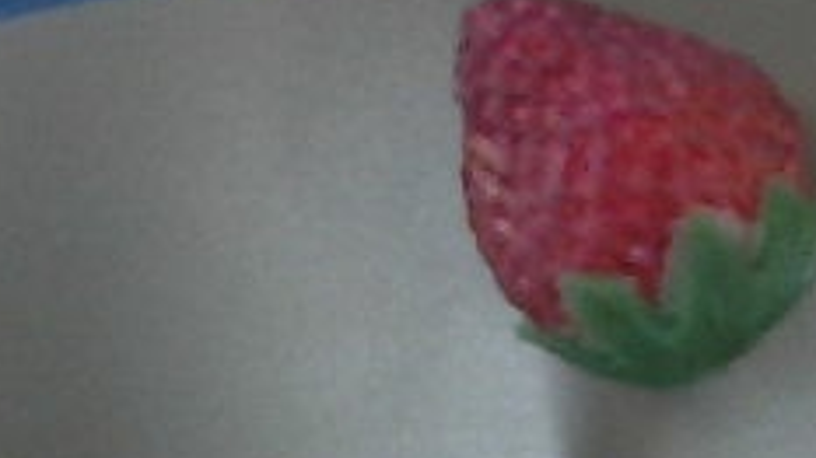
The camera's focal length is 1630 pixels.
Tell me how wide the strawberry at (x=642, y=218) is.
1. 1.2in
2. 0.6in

1

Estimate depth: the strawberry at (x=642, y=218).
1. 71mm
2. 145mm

2

